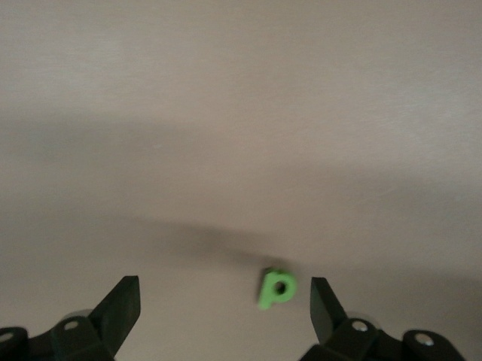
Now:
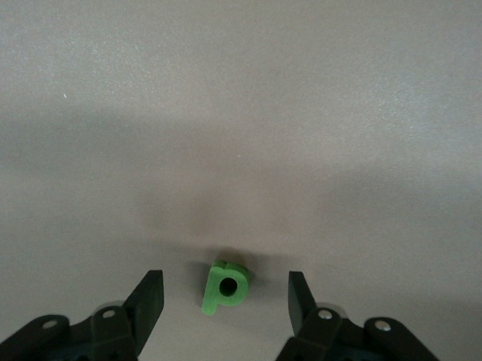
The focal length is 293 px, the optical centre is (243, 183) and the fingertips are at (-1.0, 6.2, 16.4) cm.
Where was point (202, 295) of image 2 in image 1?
[257, 295]
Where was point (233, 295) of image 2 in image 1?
[283, 293]
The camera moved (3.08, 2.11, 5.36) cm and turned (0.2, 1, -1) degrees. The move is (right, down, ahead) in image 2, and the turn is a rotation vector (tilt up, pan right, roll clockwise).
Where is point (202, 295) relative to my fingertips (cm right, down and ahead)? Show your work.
In image 1: (257, 295)
Lens distortion: small
Without the rotation = (257, 295) rotated by (-0.2, -1, 1) degrees = (250, 296)
Disparity in x = 250 − 202 = 48 px
Pixels from centre = 250 − 243 = 7 px
Depth = (focal length × move right − pixels from centre × move ahead) / disparity = (293 × 3.08 − 7 × 5.36) / 48 = (902.44 − 37.52) / 48 = 864.92 / 48 = 18.0 cm
Right of the camera = (x − centre x) × depth / focal length = (202 − 243) × 18.0 / 293 = -2.5 cm
Down from the camera = (y − centre y) × depth / focal length = (295 − 183) × 18.0 / 293 = 6.9 cm
Offset = (right, down, depth) − fingertips = (-2.5, 6.9, 18.0) − (-1.0, 6.2, 16.4) = (-1.5, 0.7, 1.6) cm
Between the fingers? no
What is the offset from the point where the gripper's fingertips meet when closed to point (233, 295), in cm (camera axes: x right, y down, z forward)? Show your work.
In image 1: (283, 293)
Lens distortion: small
Without the rotation = (283, 293) rotated by (-0.2, -1, 1) degrees = (276, 295)
Disparity in x = 276 − 233 = 43 px
Pixels from centre = 276 − 243 = 33 px
Depth = (focal length × move right − pixels from centre × move ahead) / disparity = (293 × 3.08 − 33 × 5.36) / 43 = (902.44 − 176.88) / 43 = 725.56 / 43 = 16.9 cm
Right of the camera = (x − centre x) × depth / focal length = (233 − 243) × 16.9 / 293 = -0.6 cm
Down from the camera = (y − centre y) × depth / focal length = (295 − 183) × 16.9 / 293 = 6.5 cm
Offset = (right, down, depth) − fingertips = (-0.6, 6.5, 16.9) − (-1.0, 6.2, 16.4) = (0.4, 0.3, 0.5) cm
Between the fingers? yes
